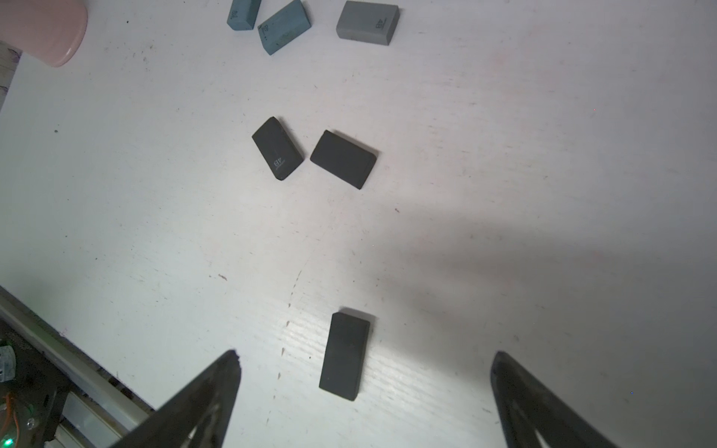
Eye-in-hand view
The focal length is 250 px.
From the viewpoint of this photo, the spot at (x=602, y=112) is 14.6 cm away.
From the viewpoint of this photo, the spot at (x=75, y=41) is 32.7 cm away.
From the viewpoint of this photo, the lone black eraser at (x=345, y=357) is 16.1 cm away.
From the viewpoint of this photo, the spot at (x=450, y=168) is 16.7 cm away.
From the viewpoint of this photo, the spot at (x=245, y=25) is 23.5 cm away.
